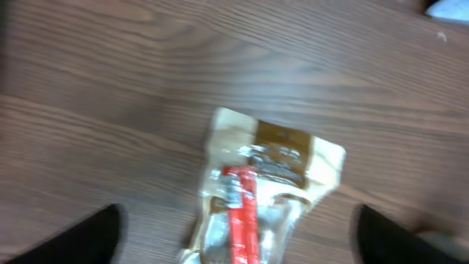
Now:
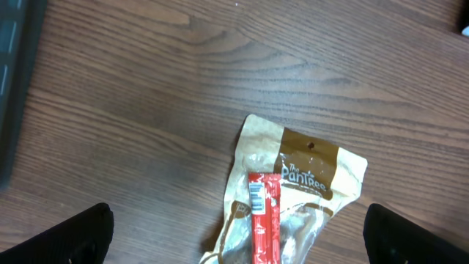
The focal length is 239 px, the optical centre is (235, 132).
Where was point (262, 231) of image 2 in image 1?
[240, 224]
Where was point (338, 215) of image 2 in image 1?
[319, 205]
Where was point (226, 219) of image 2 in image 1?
[205, 215]
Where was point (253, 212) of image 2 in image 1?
[229, 206]
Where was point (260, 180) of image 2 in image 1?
[235, 174]
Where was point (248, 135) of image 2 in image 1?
[220, 129]
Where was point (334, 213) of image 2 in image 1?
[312, 202]
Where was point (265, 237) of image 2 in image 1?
[243, 230]
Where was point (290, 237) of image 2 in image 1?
[269, 230]
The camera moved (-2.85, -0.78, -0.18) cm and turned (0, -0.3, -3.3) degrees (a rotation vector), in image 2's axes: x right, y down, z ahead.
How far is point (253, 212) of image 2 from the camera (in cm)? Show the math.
In image 1: (229, 206)
Lens distortion: small
With the camera's turn undone = (229, 206) rotated by (0, 0.3, 3.3) degrees = (226, 206)
Disparity in x = 226 − 253 = -27 px
Pixels from centre = 226 − 235 = -9 px
Depth = (focal length × move right − pixels from centre × move ahead) ÷ disparity = (239 × (-2.85) − (-9) × (-0.18)) ÷ (-27) = (-681.15 − 1.62) ÷ (-27) = -682.77 ÷ (-27) = 25.3 cm
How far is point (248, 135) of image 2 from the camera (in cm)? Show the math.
In image 1: (220, 129)
Lens distortion: small
With the camera's turn undone = (220, 129) rotated by (0, 0.3, 3.3) degrees = (221, 128)
Disparity in x = 221 − 248 = -27 px
Pixels from centre = 221 − 235 = -14 px
Depth = (focal length × move right − pixels from centre × move ahead) ÷ disparity = (239 × (-2.85) − (-14) × (-0.18)) ÷ (-27) = (-681.15 − 2.52) ÷ (-27) = -683.67 ÷ (-27) = 25.3 cm
